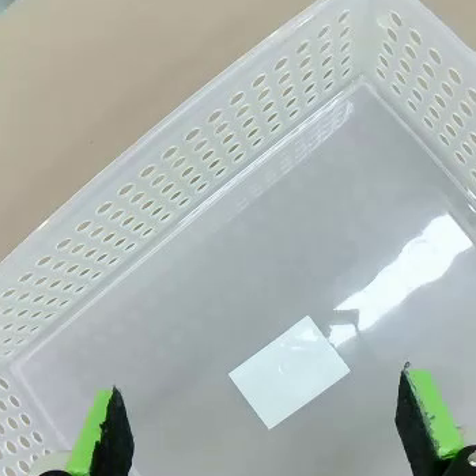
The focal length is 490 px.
Question: How much is the width of the white sticker? I need it in millimetres. A rough figure will do. Digits only.
Answer: 50

Question: What's the camera's distance to the white sticker? I need it in millimetres. A rough figure will do. Digits only.
Answer: 240

